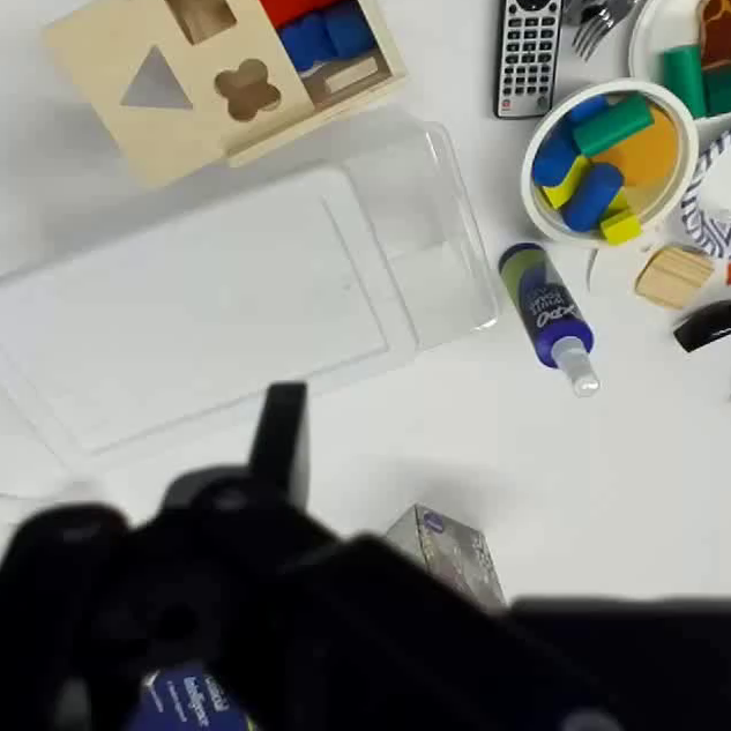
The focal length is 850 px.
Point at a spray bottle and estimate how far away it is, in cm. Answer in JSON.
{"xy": [541, 305], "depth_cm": 74.4}
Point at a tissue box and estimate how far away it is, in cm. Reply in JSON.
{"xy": [442, 552], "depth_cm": 95.9}
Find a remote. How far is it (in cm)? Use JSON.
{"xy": [532, 10], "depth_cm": 67.6}
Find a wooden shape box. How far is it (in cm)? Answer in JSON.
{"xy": [254, 50], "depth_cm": 55.2}
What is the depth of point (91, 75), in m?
0.547
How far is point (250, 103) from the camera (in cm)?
57.6
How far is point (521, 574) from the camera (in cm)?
111.0
